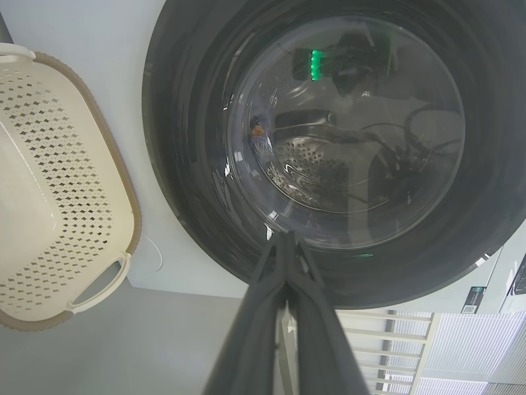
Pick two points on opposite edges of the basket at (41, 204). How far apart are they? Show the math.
True span ≈ 31.3 cm
Edges: (41, 54), (41, 329)
Apparent span = 329 - 54 = 275 px
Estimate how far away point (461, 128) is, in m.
0.309
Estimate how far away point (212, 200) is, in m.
0.370
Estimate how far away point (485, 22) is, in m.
0.248
